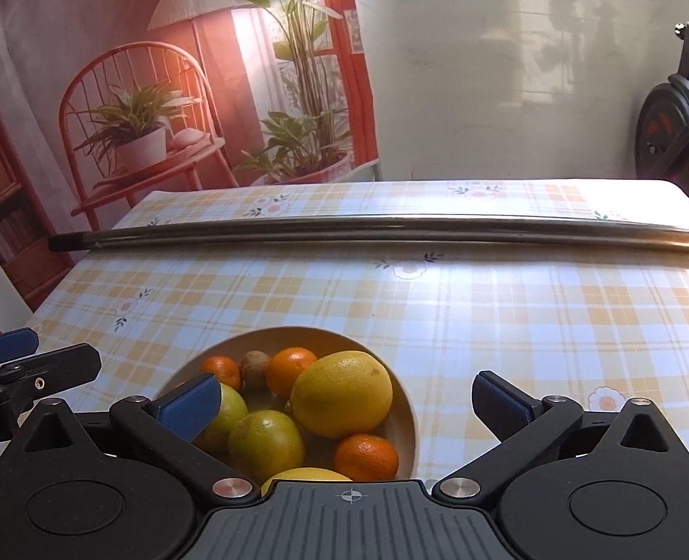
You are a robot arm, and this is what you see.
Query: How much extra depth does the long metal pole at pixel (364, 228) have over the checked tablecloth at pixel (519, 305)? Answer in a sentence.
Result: The long metal pole at pixel (364, 228) sits 93mm further back.
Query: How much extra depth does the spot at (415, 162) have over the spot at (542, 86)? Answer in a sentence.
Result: The spot at (415, 162) sits 331mm further back.
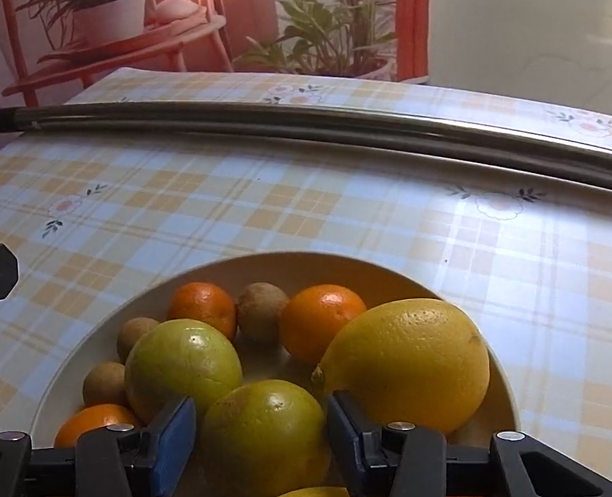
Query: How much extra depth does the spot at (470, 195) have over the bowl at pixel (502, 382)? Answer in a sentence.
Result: The spot at (470, 195) sits 141mm further back.
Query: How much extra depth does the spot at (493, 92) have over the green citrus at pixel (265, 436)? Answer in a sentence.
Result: The spot at (493, 92) sits 1236mm further back.
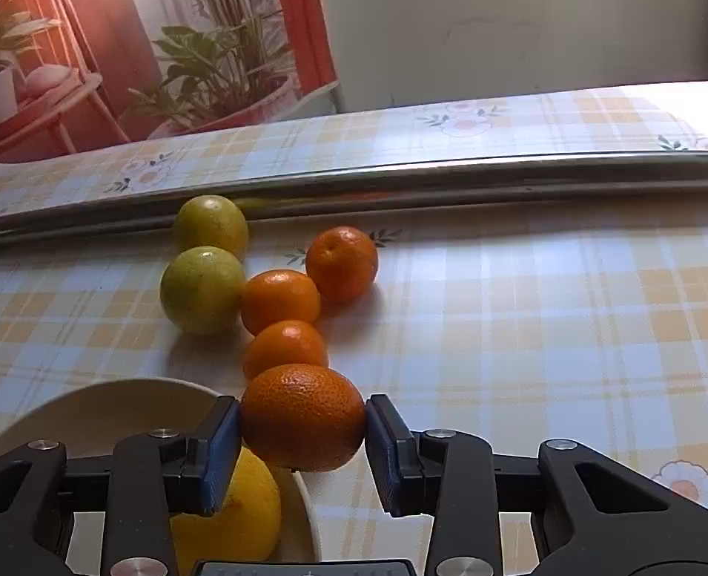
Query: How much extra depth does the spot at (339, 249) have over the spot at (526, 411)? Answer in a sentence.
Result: The spot at (339, 249) sits 54mm further back.
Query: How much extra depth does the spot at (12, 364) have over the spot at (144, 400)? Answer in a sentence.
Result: The spot at (12, 364) sits 69mm further back.
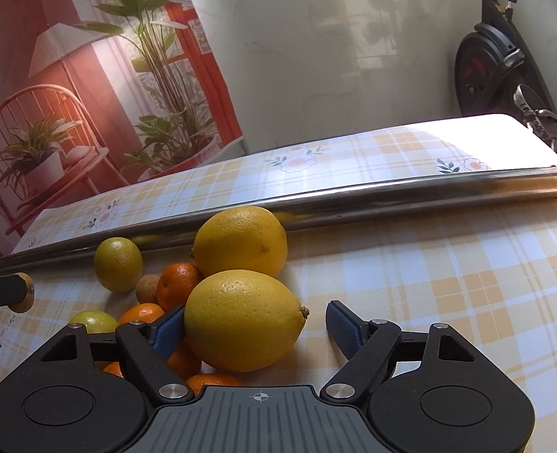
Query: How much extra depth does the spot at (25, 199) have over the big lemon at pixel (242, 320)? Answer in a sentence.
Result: The spot at (25, 199) sits 518mm further back.
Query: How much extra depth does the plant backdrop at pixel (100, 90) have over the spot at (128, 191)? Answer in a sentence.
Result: The plant backdrop at pixel (100, 90) sits 309mm further back.
